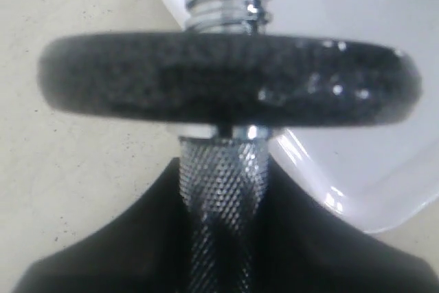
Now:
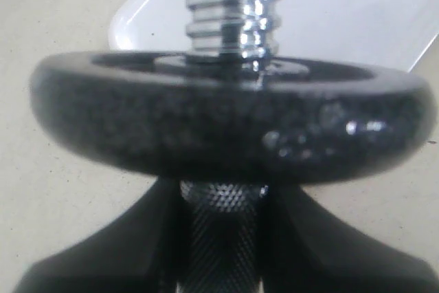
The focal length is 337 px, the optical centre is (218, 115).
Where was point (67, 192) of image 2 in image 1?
[44, 143]
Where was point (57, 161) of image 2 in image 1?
[40, 101]
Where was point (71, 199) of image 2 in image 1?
[47, 154]
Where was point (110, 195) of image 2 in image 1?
[97, 163]
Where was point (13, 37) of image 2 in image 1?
out of view
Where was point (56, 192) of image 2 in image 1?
[30, 139]
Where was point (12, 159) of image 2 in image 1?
out of view
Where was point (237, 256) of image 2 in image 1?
moved
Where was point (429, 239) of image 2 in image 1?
out of view
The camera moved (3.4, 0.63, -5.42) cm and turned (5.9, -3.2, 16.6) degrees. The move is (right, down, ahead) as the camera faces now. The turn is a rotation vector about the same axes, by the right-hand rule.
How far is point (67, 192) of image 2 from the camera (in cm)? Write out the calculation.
Match in image 1: (44, 143)
Lens distortion: small
Corrected for the turn = (44, 143) rotated by (-5.9, 3.2, -16.6) degrees = (84, 223)
Shift in y = 223 − 192 = 31 px
Pixels from centre = 223 − 115 = 108 px
Depth = (focal length × move down − pixels from centre × move ahead) ÷ shift = (337 × 0.63 − 108 × (-5.42)) ÷ 31 = (212.31 − (-585.36)) ÷ 31 = 797.67 ÷ 31 = 25.7 cm
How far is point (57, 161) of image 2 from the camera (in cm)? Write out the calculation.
Match in image 1: (40, 101)
Lens distortion: small
Corrected for the turn = (40, 101) rotated by (-5.9, 3.2, -16.6) degrees = (70, 183)
Shift in y = 183 − 161 = 22 px
Pixels from centre = 183 − 115 = 68 px
Depth = (focal length × move down − pixels from centre × move ahead) ÷ shift = (337 × 0.63 − 68 × (-5.42)) ÷ 22 = (212.31 − (-368.56)) ÷ 22 = 580.87 ÷ 22 = 26.4 cm
